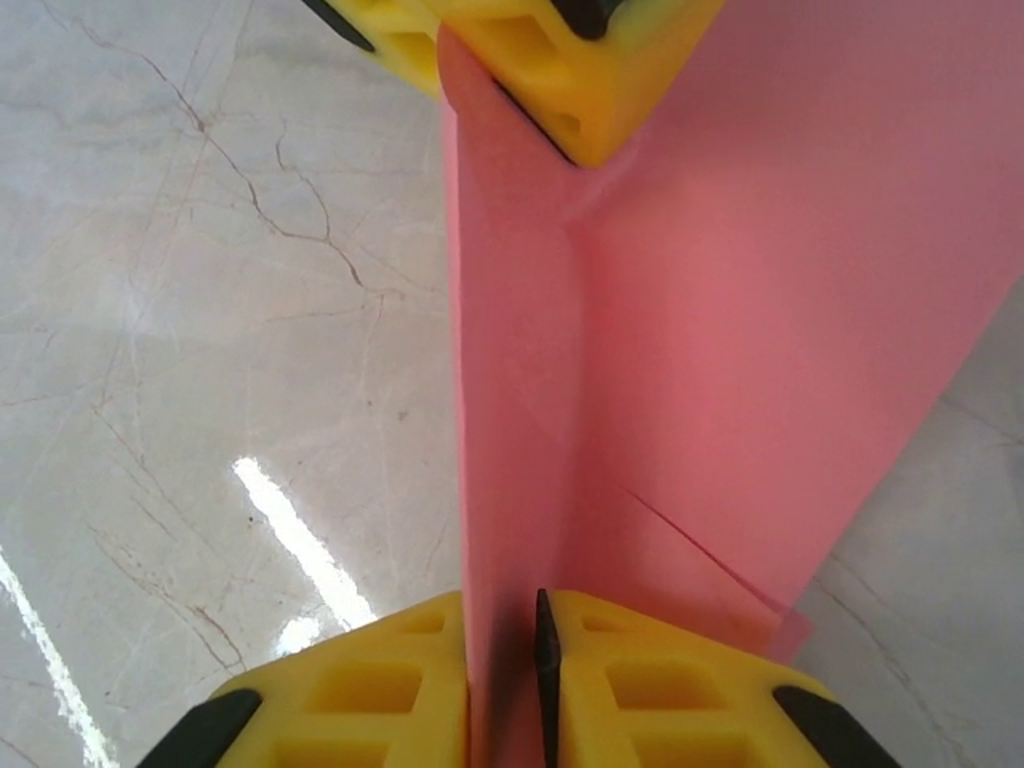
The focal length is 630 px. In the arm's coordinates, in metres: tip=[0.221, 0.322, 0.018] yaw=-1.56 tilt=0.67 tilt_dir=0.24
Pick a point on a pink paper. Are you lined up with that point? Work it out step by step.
Pink paper: at (712, 327)
Spot straight below the gripper: (514, 623)
Gap right in the picture ≈ 0.031 m
Gap up in the picture ≈ 0.045 m
Picture right, in the arm's axes = (cos(yaw), sin(yaw)) = (cos(-1.56), sin(-1.56)) = (0.011, -1.000)
Picture up, in the arm's axes = (-sin(yaw), cos(yaw)) = (1.000, 0.011)
Move = gap right × picture right + gap up × picture up = 0.031 × (0.011, -1.000) + 0.045 × (1.000, 0.011) = (0.045, -0.031) m
New position = tip + move = (0.221, 0.322) + (0.045, -0.031) = (0.266, 0.291) m
Length of the move = √(0.045² + (-0.031)²) = 0.055 m
Lined up (within 0.02 m)? 0.055 ≥ 0.02, so no
